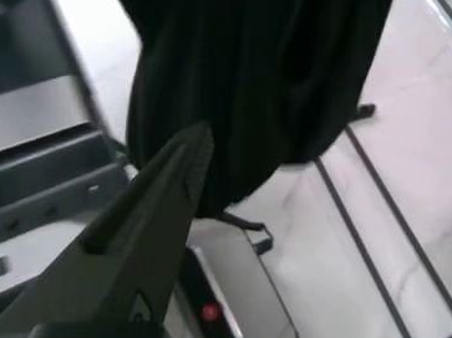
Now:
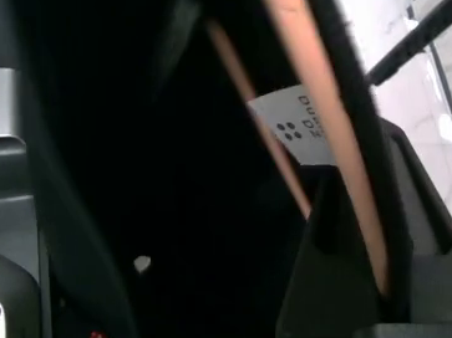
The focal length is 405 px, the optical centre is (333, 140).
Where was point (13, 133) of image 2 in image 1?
[81, 122]
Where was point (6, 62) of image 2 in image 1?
[58, 74]
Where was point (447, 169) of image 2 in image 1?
out of view
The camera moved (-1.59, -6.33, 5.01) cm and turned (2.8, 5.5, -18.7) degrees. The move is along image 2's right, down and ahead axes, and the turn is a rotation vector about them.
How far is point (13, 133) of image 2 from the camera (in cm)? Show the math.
Same point in image 1: (81, 122)
Lens distortion: too large to triangulate
Estimated depth ≈ 25.0 cm
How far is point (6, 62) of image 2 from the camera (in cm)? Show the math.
Same point in image 1: (58, 74)
Lens distortion: too large to triangulate
Estimated depth ≈ 26.5 cm
